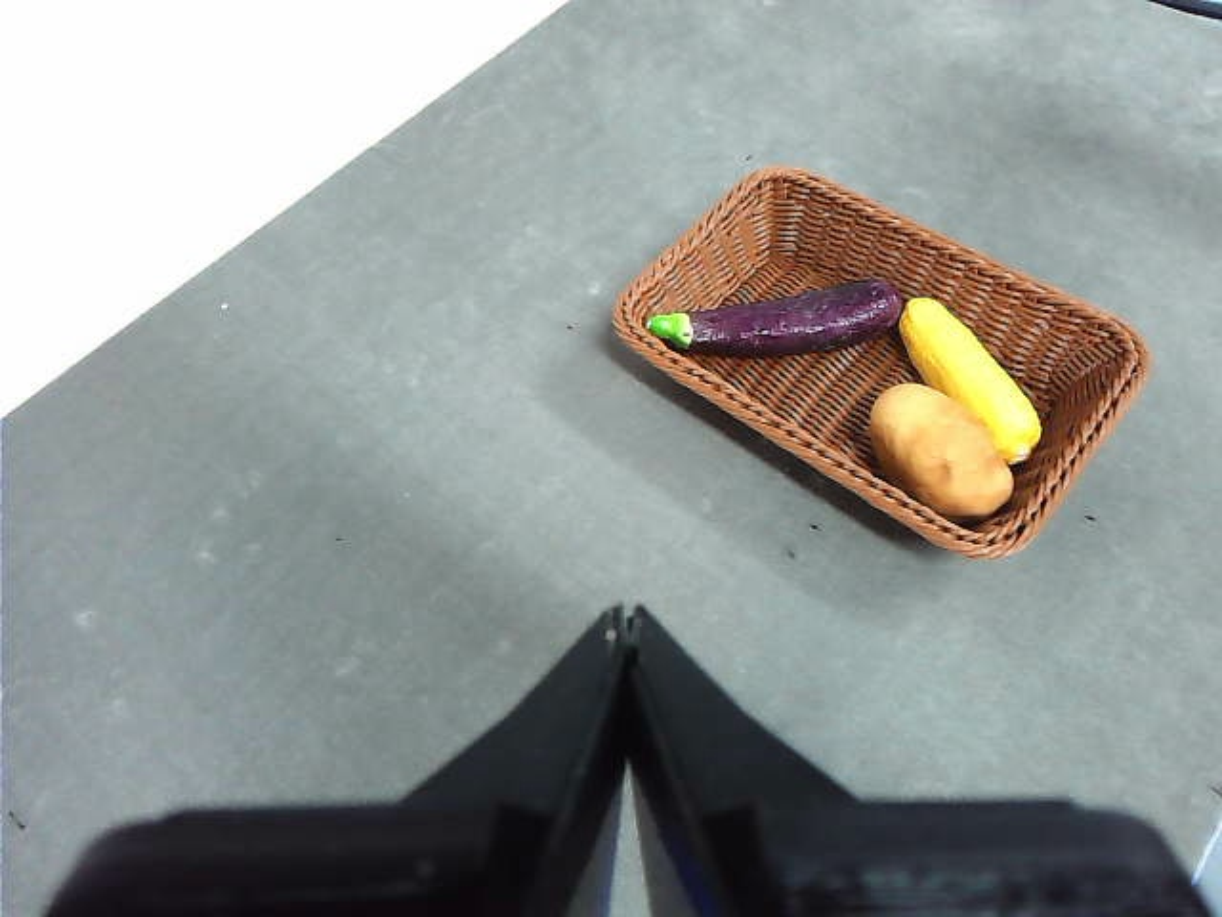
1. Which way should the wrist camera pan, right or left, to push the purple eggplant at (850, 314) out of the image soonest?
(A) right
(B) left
B
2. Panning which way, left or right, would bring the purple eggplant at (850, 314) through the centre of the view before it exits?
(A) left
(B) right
B
